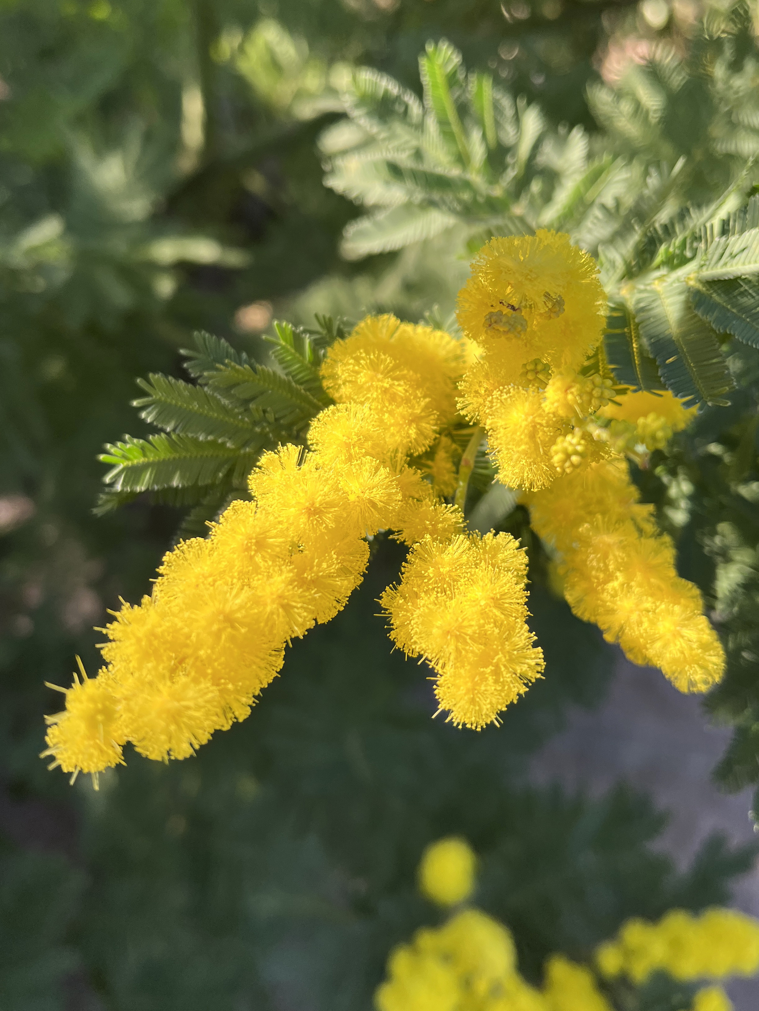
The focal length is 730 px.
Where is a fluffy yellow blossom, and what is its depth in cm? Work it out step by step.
Position in the image: (276, 555)
Edge pixels: (74, 774), (462, 345)
Size in pixels = √((462 - 74)² + (774 - 345)²) = 578 px
Real size ≈ 6.2 cm
Depth = focal length × real size / size in pixels = 730 × 6.2 / 578 = 7.8 cm
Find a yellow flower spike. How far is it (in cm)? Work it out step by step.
Position in the image: (625, 574)
Edge pixels: (559, 477), (706, 690)
Size in pixels = √((706 - 559)² + (690 - 477)²) = 259 px
Real size ≈ 3.1 cm
Depth = focal length × real size / size in pixels = 730 × 3.1 / 259 = 8.7 cm
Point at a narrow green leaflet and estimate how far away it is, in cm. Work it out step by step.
Position in the image: (173, 463)
Edge pixels: (102, 461), (254, 461)
Size in pixels = 254 - 102 = 152 px
Real size ≈ 1.9 cm
Depth = focal length × real size / size in pixels = 730 × 1.9 / 152 = 9.1 cm
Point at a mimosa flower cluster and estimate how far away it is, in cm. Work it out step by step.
Position in the image: (408, 499)
Edge pixels: (44, 752), (671, 398)
Size in pixels = √((671 - 44)² + (752 - 398)²) = 720 px
Real size ≈ 7.8 cm
Depth = focal length × real size / size in pixels = 730 × 7.8 / 720 = 7.9 cm
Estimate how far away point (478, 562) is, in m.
0.080
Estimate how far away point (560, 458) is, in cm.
7.7
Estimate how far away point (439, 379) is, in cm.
8.8
